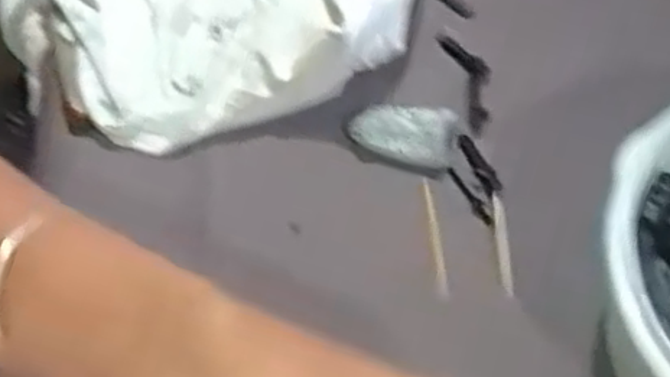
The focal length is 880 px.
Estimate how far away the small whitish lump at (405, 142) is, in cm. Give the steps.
Endpoints: (347, 124), (462, 133)
True size ≈ 5.3 cm
Apparent size = √((462 - 347)² + (133 - 124)²) = 115 px
Depth = focal length × true size / apparent size = 880 × 5.3 / 115 = 40.6 cm
